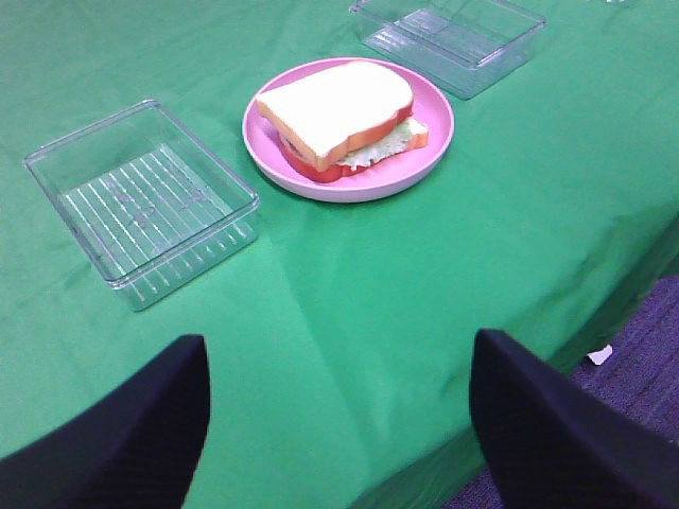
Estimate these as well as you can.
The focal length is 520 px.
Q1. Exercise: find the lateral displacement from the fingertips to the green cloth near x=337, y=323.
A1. 0.4 cm to the right

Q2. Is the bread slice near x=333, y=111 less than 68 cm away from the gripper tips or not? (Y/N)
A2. Y

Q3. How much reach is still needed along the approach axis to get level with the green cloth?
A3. 25.3 cm

